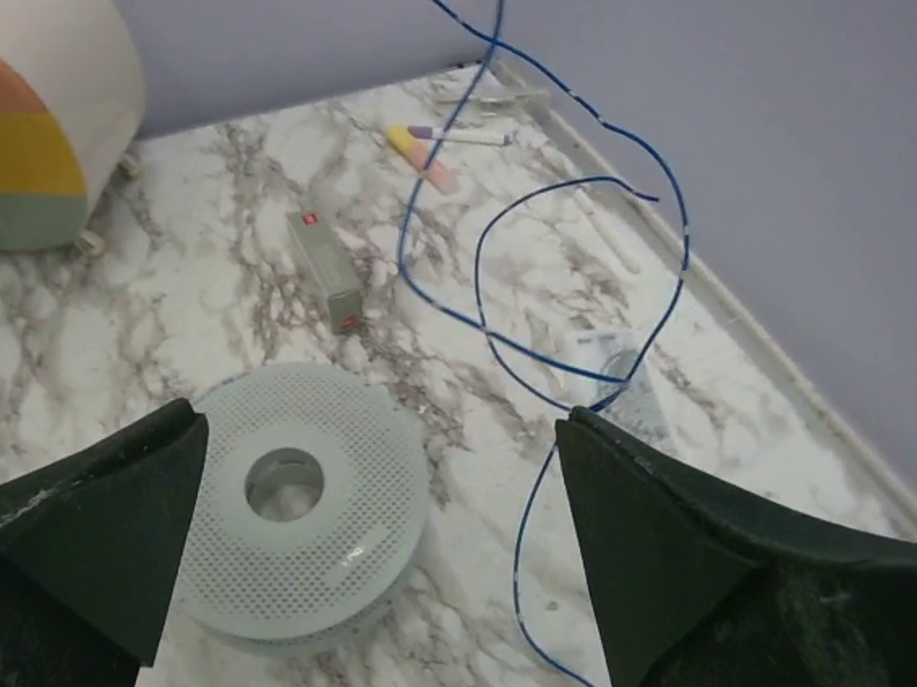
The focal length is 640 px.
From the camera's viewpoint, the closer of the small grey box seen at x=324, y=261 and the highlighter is the small grey box.
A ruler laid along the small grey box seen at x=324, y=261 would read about 0.122 meters.
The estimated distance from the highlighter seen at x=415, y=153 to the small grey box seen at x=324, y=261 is 0.235 meters.
